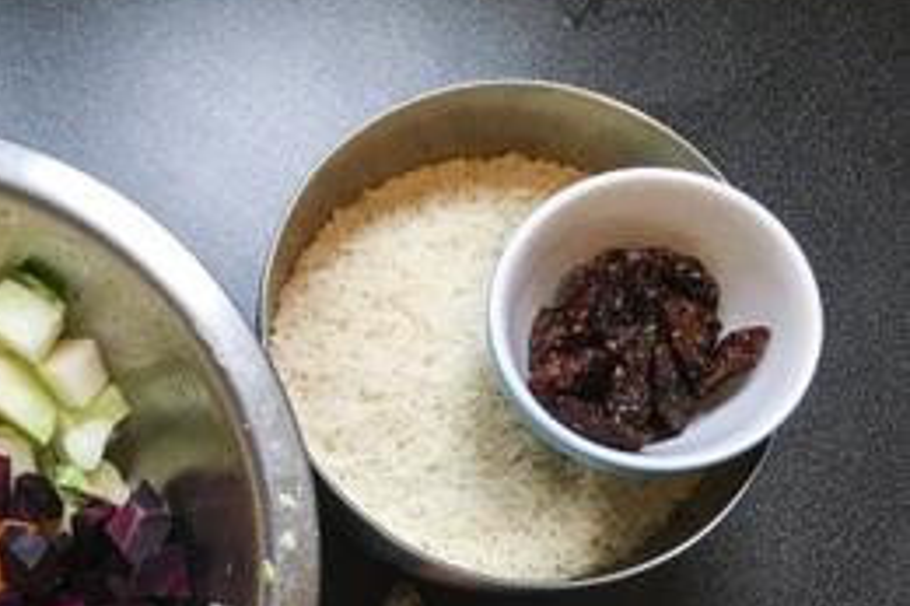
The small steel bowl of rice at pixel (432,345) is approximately 13.4 centimetres in width.
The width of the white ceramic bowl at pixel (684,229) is 8.3 centimetres.
